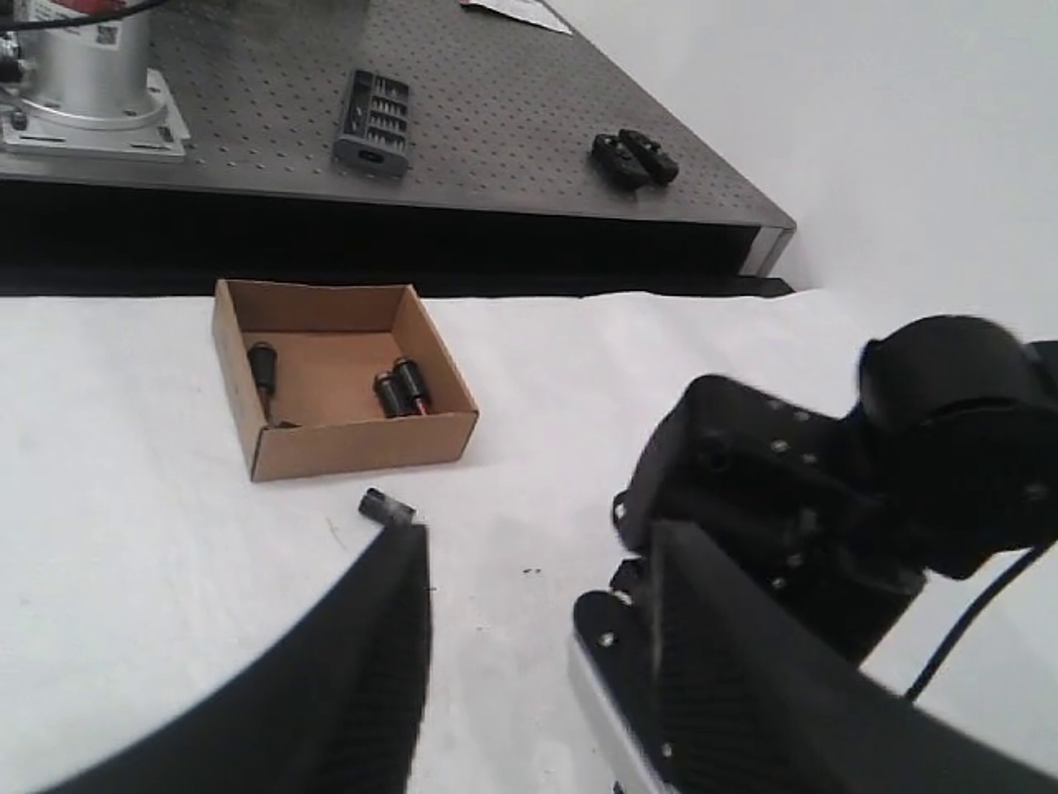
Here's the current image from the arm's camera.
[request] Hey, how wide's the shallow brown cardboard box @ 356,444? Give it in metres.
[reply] About 0.159 m
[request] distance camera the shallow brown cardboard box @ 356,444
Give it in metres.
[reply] About 0.531 m
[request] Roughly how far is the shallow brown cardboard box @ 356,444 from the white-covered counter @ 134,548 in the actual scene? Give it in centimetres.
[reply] About 13.9 cm
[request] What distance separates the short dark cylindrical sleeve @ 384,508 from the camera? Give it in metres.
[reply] About 0.526 m
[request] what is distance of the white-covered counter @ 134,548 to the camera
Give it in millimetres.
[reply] About 461 mm
